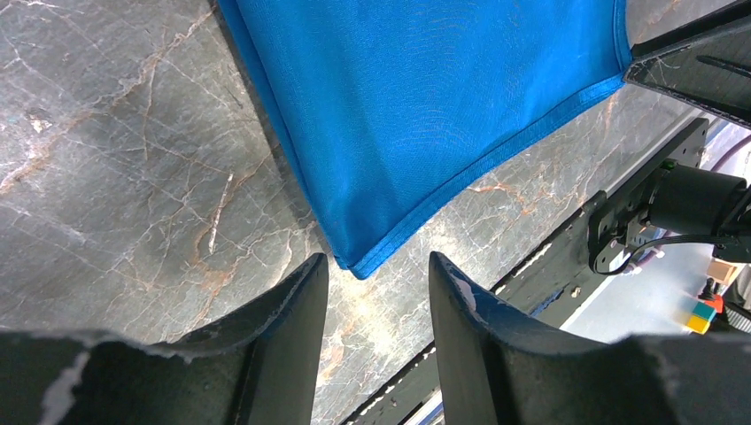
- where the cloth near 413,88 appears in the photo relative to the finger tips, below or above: above
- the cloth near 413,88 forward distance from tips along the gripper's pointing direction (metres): 0.08
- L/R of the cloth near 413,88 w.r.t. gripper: right
